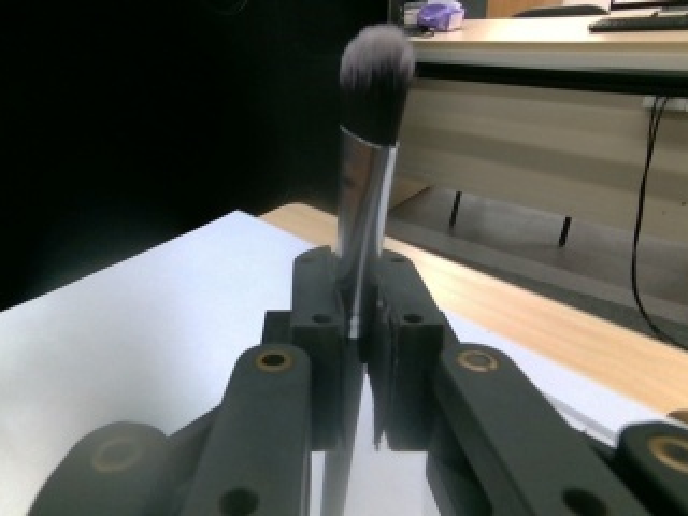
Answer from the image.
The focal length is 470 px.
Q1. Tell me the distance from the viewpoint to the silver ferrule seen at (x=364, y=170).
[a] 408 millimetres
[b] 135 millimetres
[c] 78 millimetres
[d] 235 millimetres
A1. c

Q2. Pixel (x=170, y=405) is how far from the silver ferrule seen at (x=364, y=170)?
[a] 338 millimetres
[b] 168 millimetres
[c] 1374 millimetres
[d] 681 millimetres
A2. a

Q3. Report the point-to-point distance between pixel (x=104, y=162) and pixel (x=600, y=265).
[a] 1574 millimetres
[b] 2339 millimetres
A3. a

